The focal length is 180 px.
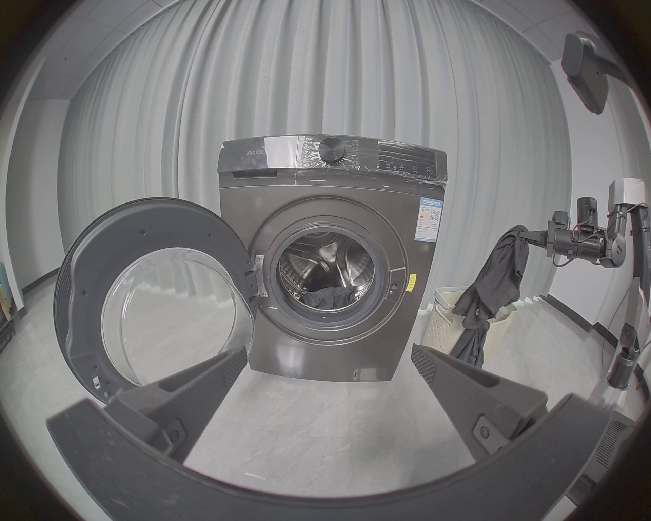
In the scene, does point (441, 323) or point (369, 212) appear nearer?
point (369, 212)

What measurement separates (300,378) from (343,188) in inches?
28.29

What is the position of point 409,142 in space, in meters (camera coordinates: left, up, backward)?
(-0.471, 0.652, -0.810)

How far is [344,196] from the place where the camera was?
0.409 meters

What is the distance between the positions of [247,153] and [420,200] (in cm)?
45.1

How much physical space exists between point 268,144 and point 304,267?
1.781 ft

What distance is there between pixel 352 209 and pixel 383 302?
0.288m

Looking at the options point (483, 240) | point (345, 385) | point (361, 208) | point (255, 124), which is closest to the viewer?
point (361, 208)

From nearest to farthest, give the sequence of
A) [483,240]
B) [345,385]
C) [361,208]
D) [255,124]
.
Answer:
1. [361,208]
2. [345,385]
3. [255,124]
4. [483,240]

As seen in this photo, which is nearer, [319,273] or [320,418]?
[320,418]

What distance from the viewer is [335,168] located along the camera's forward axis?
378mm

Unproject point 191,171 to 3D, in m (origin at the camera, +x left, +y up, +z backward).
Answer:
(0.816, 0.541, -0.852)

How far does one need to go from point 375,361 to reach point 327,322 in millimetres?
256

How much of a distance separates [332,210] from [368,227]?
10.2 centimetres

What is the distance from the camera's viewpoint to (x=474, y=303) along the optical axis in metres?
0.417

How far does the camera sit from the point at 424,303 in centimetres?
112.2

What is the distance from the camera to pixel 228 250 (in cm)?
36.7

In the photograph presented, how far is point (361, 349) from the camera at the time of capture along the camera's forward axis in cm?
56.5

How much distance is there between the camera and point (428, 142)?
830 millimetres

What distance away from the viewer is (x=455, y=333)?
1.785 ft

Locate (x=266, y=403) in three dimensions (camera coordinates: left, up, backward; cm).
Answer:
(22.1, -54.5, -53.1)

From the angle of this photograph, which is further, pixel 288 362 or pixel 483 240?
pixel 483 240

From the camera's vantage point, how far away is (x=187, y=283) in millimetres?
1067
